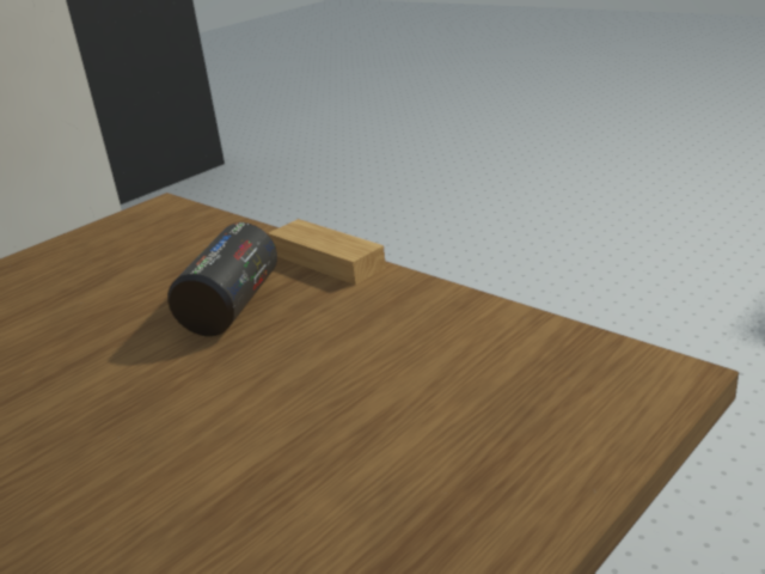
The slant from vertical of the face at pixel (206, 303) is 0 deg.
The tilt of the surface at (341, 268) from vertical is 0 deg.
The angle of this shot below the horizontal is 28 deg.
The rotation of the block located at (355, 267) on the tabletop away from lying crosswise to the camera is 43 deg.
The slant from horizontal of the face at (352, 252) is 0 deg.
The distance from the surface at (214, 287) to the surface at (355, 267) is 0.154 m.
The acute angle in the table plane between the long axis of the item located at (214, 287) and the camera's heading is 17 deg.
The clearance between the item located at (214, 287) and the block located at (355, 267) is 0.035 m.
